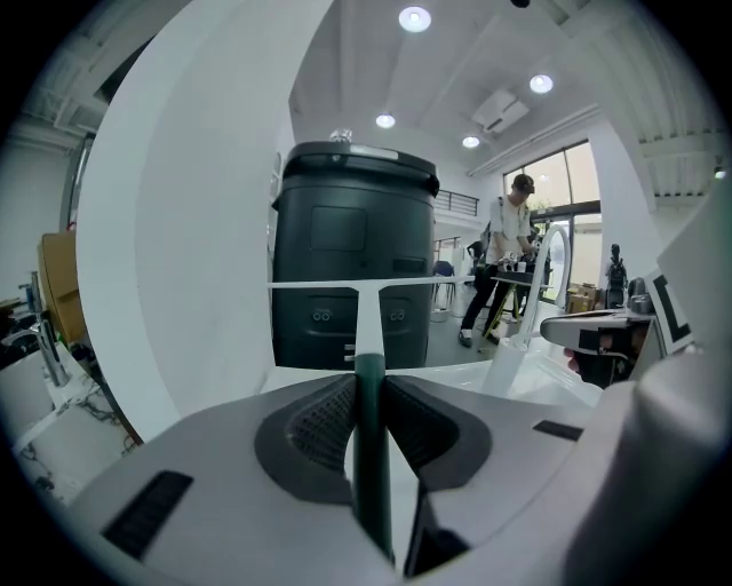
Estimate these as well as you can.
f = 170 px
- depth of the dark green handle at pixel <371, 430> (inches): 3.6
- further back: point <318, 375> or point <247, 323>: point <318, 375>
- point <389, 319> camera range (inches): 21.0
